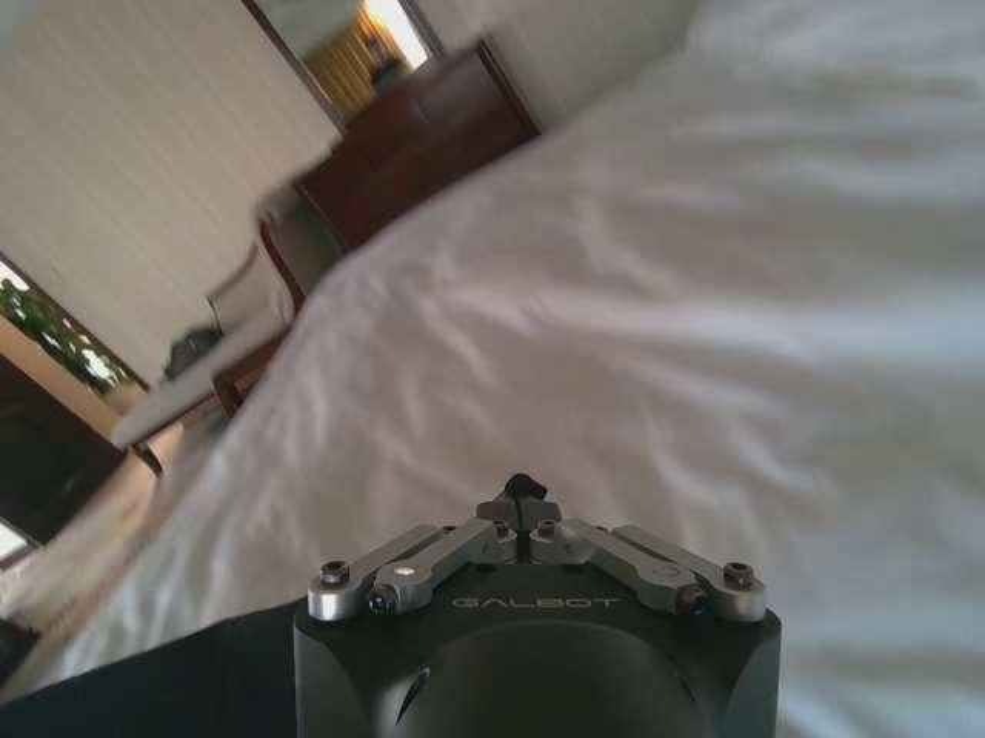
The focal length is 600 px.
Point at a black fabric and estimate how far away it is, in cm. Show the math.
Position in the image: (196, 342)
Edge pixels: (164, 369), (215, 327)
Span in the image = √((215 - 164)² + (369 - 327)²) = 66 px
Actual span ≈ 42.8 cm
Depth = focal length × actual span / span in the image = 600 × 42.8 / 66 = 389.1 cm
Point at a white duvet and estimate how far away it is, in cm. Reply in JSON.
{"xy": [699, 314], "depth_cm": 47.5}
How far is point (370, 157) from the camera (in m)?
2.917
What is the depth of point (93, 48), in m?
3.156
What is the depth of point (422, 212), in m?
1.480
